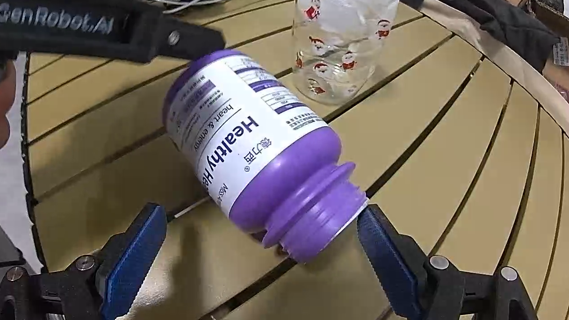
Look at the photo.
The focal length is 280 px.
What's the purple supplement bottle located at 252,148's width in cm? Answer in JSON. Answer: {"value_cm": 5.8}
From the camera, how far is the purple supplement bottle located at 252,148 in cm? Answer in JSON. Answer: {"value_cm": 10.7}
